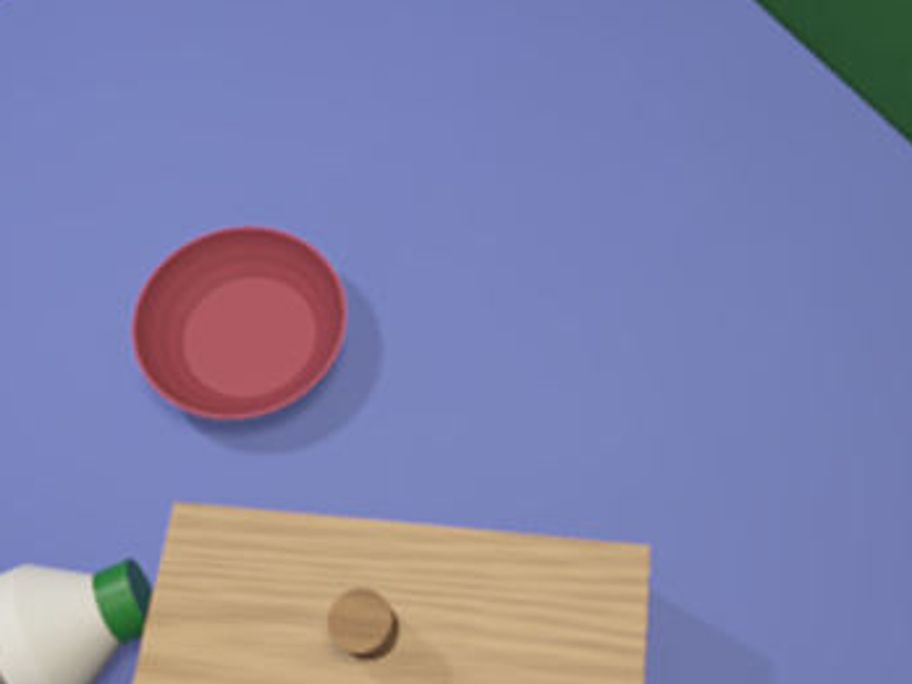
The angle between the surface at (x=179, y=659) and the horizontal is 0 degrees.
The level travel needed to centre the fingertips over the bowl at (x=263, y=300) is 21 cm.
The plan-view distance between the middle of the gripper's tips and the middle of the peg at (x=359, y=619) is 6 cm.
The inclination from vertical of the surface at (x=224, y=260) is 43 degrees.
